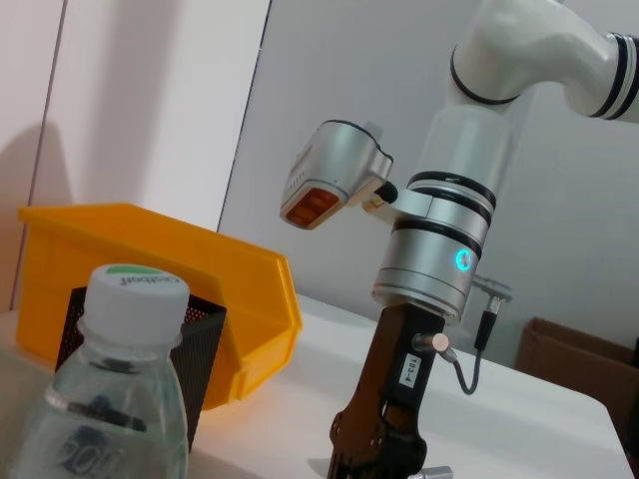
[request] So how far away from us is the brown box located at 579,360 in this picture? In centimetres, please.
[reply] around 244.2 centimeters
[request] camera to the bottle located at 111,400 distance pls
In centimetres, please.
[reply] around 19.0 centimeters
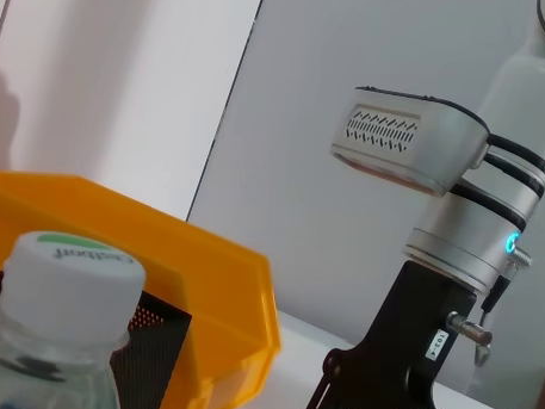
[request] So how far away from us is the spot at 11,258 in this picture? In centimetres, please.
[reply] around 17.3 centimeters
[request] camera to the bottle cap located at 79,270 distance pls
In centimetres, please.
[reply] around 16.6 centimeters
